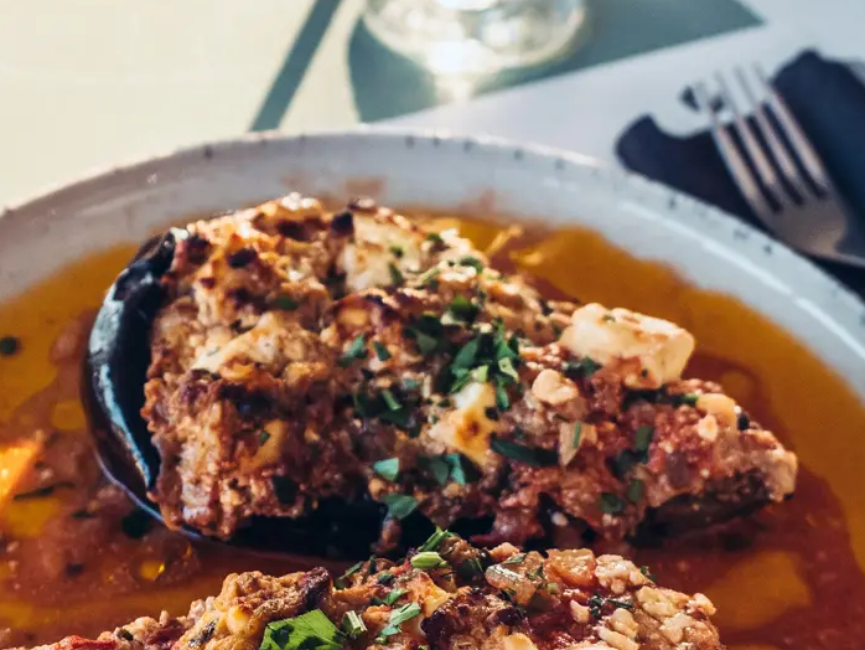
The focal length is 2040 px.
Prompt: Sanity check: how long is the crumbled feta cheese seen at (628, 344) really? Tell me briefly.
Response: 25 millimeters.

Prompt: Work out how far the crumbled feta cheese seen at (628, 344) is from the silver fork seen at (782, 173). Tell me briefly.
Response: ~117 millimeters

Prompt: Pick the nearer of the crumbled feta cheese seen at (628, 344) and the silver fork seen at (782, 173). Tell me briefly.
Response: The crumbled feta cheese, I think.

